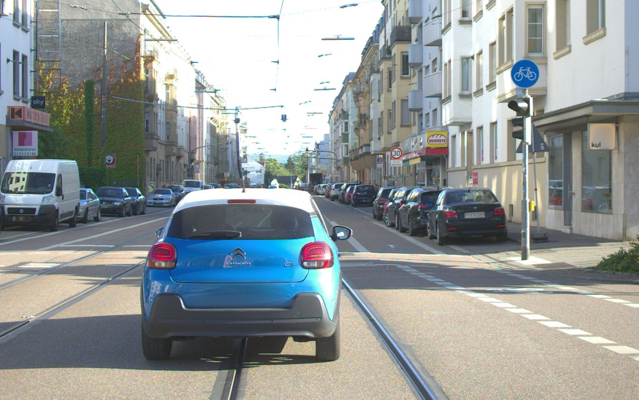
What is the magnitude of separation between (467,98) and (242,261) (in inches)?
1697

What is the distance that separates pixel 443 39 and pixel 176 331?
53044 millimetres

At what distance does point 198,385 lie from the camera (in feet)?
30.1

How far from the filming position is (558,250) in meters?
26.8

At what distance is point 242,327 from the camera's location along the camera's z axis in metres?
9.21

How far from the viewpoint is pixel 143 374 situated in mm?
9607

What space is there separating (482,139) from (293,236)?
44.1m

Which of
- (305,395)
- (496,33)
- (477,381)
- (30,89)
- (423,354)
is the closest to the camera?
(305,395)

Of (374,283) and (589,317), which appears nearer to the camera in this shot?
(589,317)

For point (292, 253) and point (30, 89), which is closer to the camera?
point (292, 253)

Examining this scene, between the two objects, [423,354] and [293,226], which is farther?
[423,354]

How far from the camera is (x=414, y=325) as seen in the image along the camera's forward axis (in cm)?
1309

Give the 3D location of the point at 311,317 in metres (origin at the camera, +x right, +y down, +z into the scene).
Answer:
(-0.07, 0.92, 9.25)

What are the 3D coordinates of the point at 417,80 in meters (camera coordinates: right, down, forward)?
(6.48, -7.83, 78.13)

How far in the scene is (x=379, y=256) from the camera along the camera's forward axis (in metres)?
25.7

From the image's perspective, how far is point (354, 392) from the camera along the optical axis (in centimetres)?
887

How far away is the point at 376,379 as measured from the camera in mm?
9497

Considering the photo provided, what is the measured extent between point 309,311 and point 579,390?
216 centimetres

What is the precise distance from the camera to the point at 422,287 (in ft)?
59.3

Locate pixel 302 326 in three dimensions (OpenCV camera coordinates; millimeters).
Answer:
(-130, 980, 9237)

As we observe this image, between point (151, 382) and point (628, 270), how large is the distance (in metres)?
13.0

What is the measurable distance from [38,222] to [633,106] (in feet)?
69.1

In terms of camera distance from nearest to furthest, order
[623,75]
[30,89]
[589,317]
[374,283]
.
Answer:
[589,317], [374,283], [623,75], [30,89]
